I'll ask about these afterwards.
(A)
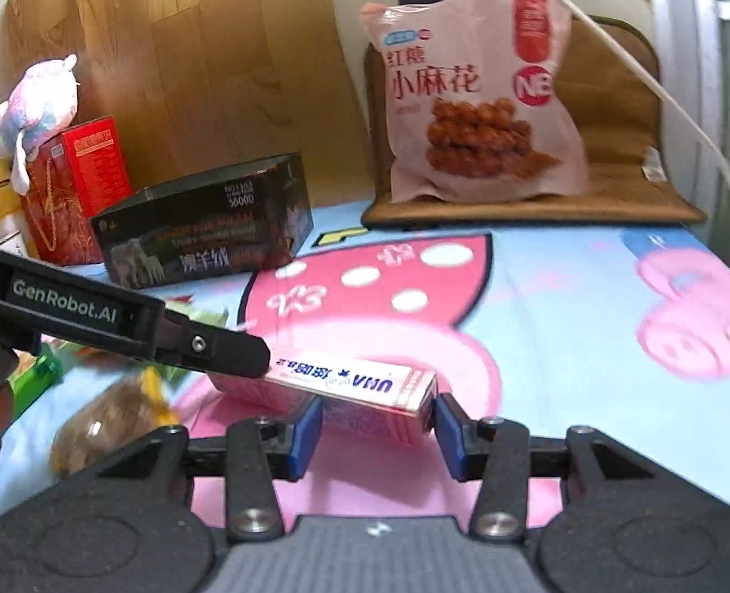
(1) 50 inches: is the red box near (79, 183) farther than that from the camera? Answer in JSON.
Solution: {"result": false}
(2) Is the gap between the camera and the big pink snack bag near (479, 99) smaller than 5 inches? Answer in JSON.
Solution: {"result": false}
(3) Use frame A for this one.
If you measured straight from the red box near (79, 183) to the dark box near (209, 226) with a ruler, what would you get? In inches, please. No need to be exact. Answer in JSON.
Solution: {"result_in": 13}
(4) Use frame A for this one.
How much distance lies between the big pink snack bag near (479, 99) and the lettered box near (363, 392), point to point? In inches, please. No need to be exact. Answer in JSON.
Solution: {"result_in": 11}
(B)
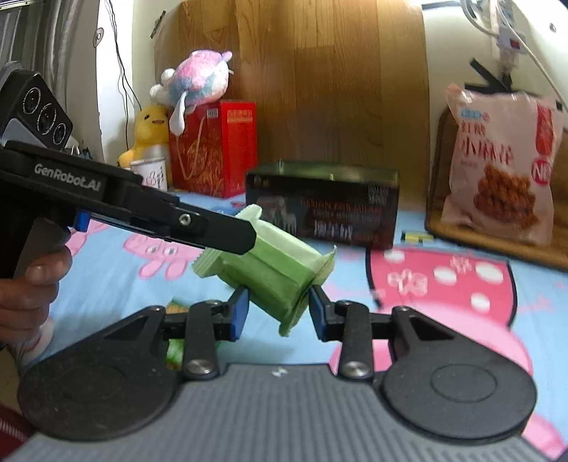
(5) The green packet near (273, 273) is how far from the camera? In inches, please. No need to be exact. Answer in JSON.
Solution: {"result_in": 5}
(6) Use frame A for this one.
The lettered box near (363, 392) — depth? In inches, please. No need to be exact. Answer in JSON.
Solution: {"result_in": 5}
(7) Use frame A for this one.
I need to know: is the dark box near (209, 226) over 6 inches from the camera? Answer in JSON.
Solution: {"result": true}
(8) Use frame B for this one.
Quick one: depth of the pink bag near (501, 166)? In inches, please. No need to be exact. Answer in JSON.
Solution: {"result_in": 11}
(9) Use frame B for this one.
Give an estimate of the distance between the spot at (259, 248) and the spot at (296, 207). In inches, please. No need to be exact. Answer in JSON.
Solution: {"result_in": 8}
